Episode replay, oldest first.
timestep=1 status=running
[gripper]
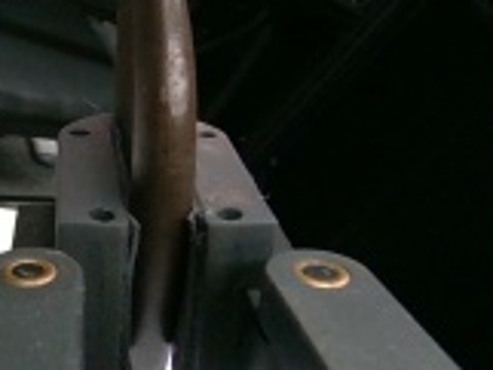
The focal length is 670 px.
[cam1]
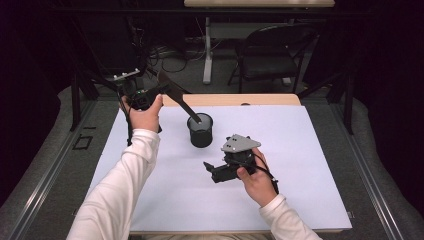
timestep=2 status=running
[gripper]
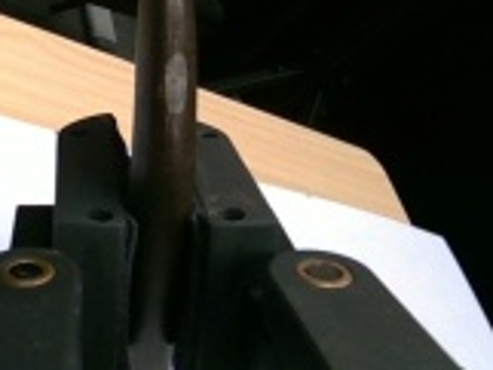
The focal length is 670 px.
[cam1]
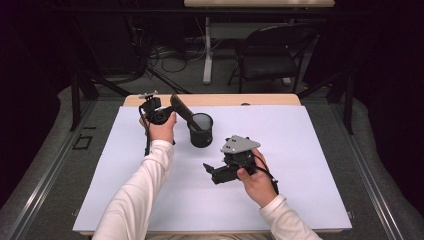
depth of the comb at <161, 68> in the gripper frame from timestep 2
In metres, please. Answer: ~0.09 m
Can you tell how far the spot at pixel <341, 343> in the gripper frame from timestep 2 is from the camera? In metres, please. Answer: ~0.07 m
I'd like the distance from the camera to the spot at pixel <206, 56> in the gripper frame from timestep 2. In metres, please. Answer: ~1.57 m
